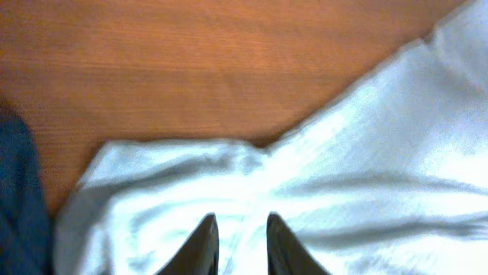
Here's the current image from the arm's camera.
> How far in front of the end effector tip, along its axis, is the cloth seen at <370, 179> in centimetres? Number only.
14.4
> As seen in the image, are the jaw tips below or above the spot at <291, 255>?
above
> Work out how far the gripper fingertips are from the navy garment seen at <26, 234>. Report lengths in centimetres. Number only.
15.4
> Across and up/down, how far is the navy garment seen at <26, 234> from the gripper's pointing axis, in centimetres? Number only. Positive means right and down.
-13.9, 5.2
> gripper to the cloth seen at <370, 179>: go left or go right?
right
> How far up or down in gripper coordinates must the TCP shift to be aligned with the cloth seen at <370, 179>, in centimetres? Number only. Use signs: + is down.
8.1
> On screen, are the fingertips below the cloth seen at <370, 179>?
yes
